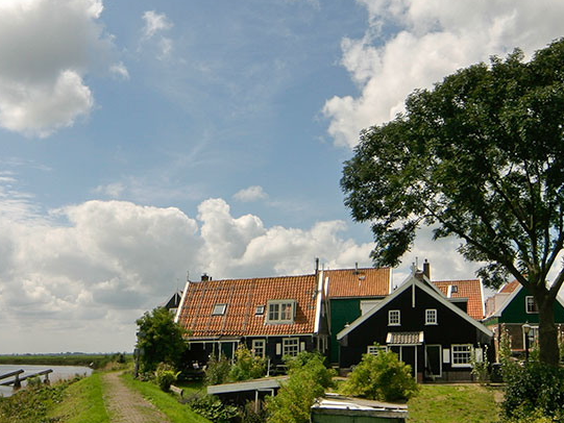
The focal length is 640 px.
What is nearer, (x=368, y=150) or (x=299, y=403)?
(x=299, y=403)

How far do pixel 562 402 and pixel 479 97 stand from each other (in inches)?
528

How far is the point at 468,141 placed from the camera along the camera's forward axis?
31.0 meters

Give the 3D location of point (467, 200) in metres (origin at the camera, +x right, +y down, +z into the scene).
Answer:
(8.39, -0.59, 30.84)

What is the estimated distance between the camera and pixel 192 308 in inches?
2103

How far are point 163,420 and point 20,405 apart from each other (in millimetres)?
20214

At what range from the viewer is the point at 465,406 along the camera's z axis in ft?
106

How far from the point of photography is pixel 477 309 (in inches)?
2267

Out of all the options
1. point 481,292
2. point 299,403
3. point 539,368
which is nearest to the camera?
point 299,403

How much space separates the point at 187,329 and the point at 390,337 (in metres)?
15.5

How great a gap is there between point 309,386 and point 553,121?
52.1 ft

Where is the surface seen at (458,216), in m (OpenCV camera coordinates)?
(8.53, 0.14, 33.04)

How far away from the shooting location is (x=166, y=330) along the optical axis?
4661cm

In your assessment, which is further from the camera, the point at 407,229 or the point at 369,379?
the point at 407,229

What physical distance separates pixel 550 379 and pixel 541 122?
1047 centimetres

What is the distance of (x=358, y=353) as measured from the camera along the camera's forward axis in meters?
46.4

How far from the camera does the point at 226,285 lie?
55.7m

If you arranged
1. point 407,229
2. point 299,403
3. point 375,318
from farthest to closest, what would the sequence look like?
point 375,318, point 407,229, point 299,403

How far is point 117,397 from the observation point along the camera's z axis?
35724 millimetres

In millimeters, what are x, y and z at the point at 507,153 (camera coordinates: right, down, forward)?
(10060, -2701, 30380)

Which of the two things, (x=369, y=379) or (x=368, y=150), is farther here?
(x=368, y=150)

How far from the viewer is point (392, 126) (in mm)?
34803

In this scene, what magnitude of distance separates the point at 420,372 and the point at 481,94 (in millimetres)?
20285
